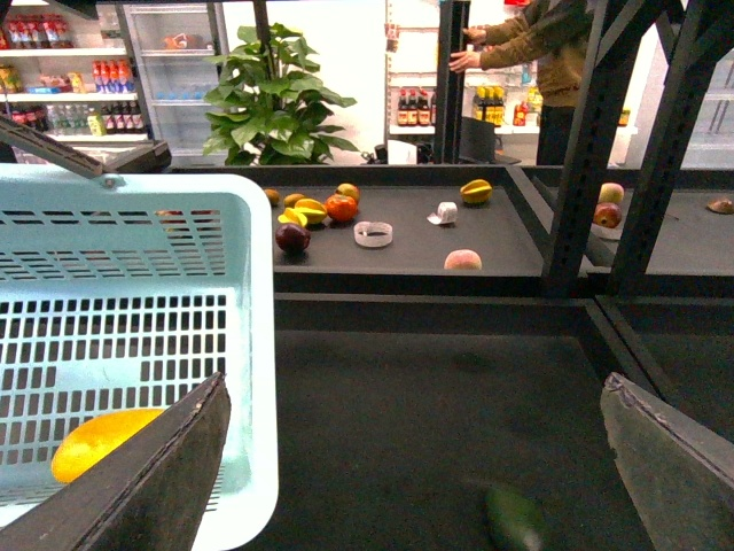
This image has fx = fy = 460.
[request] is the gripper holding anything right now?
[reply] no, nothing between the fingers
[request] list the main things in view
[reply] basket, assorted fruit, leafy plant, shelves of bottles, person's arms, gripper fingers
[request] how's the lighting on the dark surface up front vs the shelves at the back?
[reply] dim up front, bright at the back
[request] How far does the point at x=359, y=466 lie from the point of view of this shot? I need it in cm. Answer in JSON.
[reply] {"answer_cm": 59.1}
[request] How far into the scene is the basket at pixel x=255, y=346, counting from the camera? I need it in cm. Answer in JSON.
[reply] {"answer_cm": 34.5}
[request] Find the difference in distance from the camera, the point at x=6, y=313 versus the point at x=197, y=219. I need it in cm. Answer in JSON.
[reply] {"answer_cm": 9.3}
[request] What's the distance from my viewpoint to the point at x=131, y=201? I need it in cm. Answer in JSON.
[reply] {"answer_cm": 36.8}
